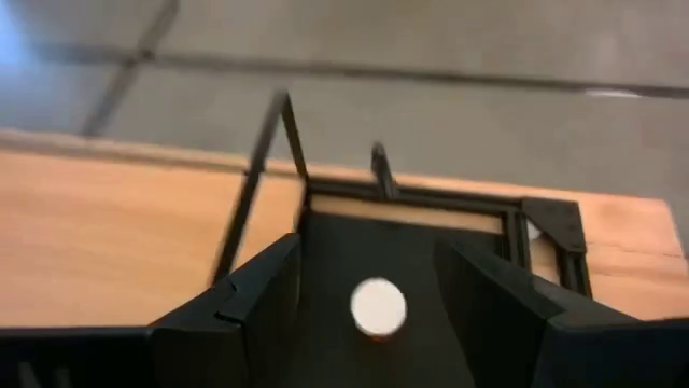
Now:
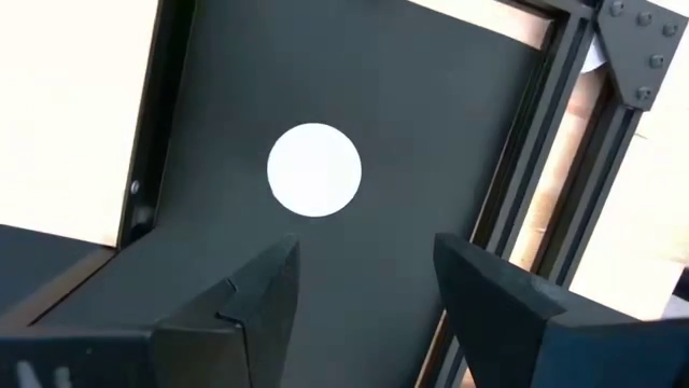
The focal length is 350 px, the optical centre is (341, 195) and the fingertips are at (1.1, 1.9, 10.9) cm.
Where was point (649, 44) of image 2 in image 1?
[563, 219]
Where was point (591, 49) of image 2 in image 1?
[529, 226]
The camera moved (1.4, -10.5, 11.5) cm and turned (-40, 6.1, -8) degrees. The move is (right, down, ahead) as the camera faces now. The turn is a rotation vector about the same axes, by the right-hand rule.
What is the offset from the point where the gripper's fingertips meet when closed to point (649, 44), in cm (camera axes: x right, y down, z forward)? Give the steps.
Match in image 1: (563, 219)
Lens distortion: small
Corrected for the turn = (563, 219) rotated by (40, -6.1, 8) degrees = (561, -14)
Parallax in x = 561 − 649 = -88 px
Pixels from centre = 561 − 341 = 220 px
Depth = (focal length × move right − pixels from centre × move ahead) / parallax = (350 × 1.4 − 220 × 11.5) / (-88) = (490 − 2530) / (-88) = -2040 / (-88) = 23.2 cm
Right of the camera ≈ 20.7 cm
Down from the camera ≈ -10.1 cm
From the fingertips = (right, down, depth) − fingertips = (20.7, -10.1, 23.2) − (1.1, 1.9, 10.9) = (19.6, -12.0, 12.3) cm
Would closing now pinch that exact spot? no
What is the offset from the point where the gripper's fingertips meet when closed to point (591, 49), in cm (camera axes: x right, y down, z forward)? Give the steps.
Match in image 1: (529, 226)
Lens distortion: small
Corrected for the turn = (529, 226) rotated by (40, -6.1, 8) degrees = (522, -12)
Parallax in x = 522 − 591 = -69 px
Pixels from centre = 522 − 341 = 181 px
Depth = (focal length × move right − pixels from centre × move ahead) / parallax = (350 × 1.4 − 181 × 11.5) / (-69) = (490 − 2081.5) / (-69) = -1591.5 / (-69) = 23.1 cm
Right of the camera ≈ 16.8 cm
Down from the camera ≈ -9.7 cm
From the fingertips = (right, down, depth) − fingertips = (16.8, -9.7, 23.1) − (1.1, 1.9, 10.9) = (15.7, -11.6, 12.2) cm
Would closing now pinch that exact spot? no
